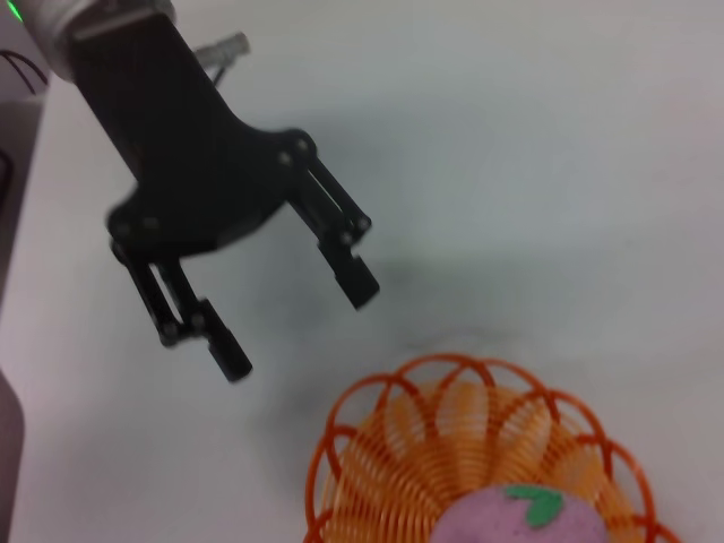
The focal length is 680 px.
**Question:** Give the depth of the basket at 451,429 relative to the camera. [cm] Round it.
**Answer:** 28

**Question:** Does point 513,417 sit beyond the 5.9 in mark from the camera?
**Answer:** yes

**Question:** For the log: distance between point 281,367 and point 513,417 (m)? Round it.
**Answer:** 0.11

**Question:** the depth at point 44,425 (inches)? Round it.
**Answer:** 13

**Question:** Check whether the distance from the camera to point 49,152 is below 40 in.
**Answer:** yes

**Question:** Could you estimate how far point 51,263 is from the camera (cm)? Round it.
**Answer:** 39

